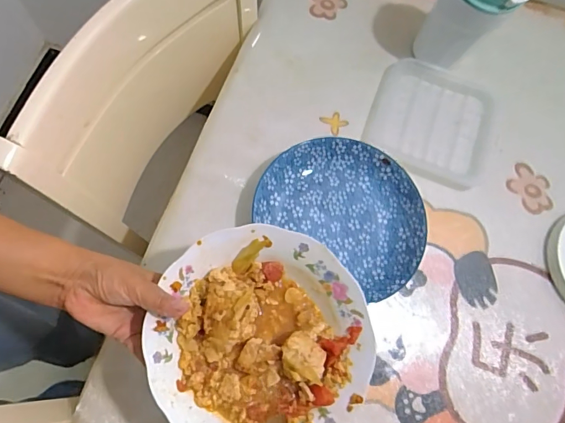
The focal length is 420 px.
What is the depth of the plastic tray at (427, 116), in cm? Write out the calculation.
Edges: (372, 104), (487, 144)
Physical span ≈ 16.3 cm
Span in pixels = √((487 - 372)² + (144 - 104)²) = 122 px
Depth = focal length × physical span / span in pixels = 420 × 16.3 / 122 = 56.1 cm
